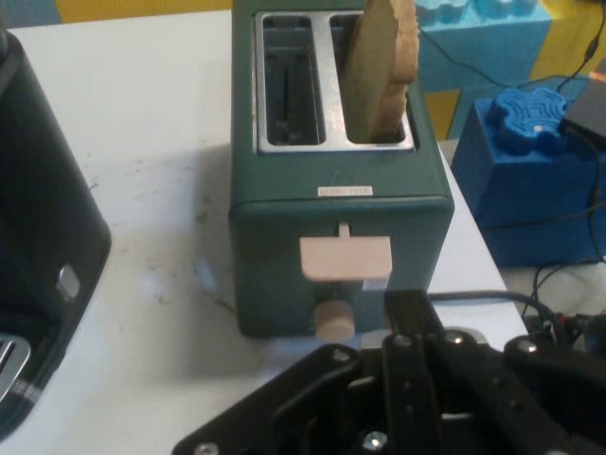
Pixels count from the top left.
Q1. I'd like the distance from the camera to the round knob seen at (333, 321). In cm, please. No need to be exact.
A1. Roughly 39cm

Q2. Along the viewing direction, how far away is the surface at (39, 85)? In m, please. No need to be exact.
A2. Roughly 0.36m

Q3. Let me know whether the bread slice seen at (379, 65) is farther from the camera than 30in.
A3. No

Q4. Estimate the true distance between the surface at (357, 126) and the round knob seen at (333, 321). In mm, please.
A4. Roughly 134mm

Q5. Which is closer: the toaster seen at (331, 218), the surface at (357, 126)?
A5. The toaster seen at (331, 218)

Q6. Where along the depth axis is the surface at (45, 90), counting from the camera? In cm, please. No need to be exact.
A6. Roughly 59cm

